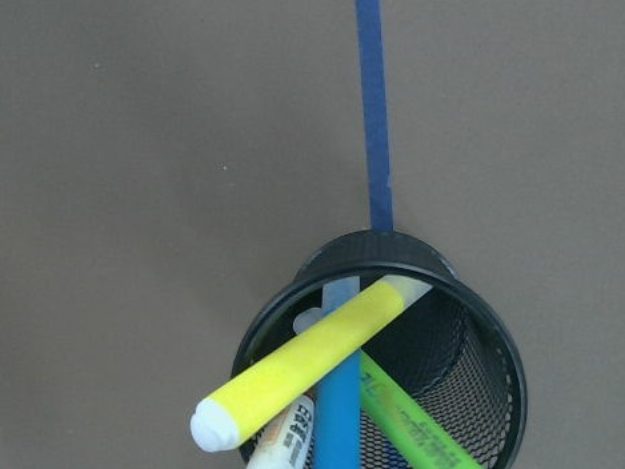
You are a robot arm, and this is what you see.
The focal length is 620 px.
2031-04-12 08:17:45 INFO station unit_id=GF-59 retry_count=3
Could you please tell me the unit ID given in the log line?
GF-59
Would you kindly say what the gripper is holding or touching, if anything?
Nothing; no gripper is visible.
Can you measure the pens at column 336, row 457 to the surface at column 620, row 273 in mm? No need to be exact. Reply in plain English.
The actual distance between the pens at column 336, row 457 and the surface at column 620, row 273 is close to 157 mm.
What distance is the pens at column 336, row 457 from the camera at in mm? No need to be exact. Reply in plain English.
Looking through the camera, the pens at column 336, row 457 is about 185 mm away.
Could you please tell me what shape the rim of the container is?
The rim of the container is round.
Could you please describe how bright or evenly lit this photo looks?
The lighting is fairly dim and soft, with no strong glare.
